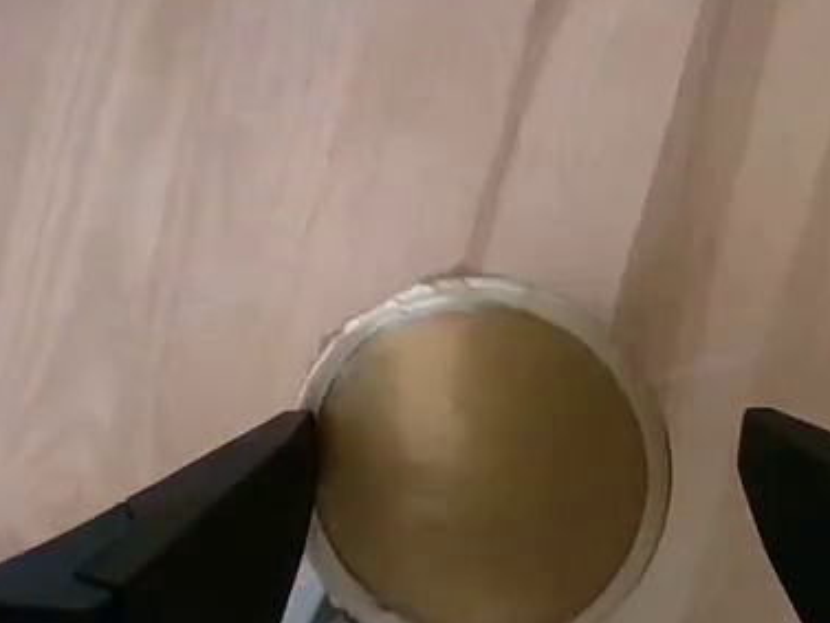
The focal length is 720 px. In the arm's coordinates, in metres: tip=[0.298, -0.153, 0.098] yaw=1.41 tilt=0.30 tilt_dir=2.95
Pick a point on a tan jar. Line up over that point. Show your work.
Tan jar: pixel (481, 472)
Spot straight below the gripper: (518, 448)
Offset right in the image ≈ -0.006 m
Offset up in the image ≈ -0.003 m
Image right, in the arm's axes = (cos(yaw), sin(yaw)) = (cos(1.41), sin(1.41)) = (0.160, 0.987)
Image up, in the arm's axes = (-sin(yaw), cos(yaw)) = (-0.987, 0.160)
Move = offset right * image right + offset up * image up = -0.006 * (0.160, 0.987) + (-0.003) * (-0.987, 0.160) = (0.002, -0.006) m
New position = tip + move = (0.298, -0.153) + (0.002, -0.006) = (0.300, -0.159) m
Length of the move = sqrt(0.002^2 + (-0.006)^2) = 0.006 m
Already lined up (within 0.02 m)? 0.006 < 0.02, so yes
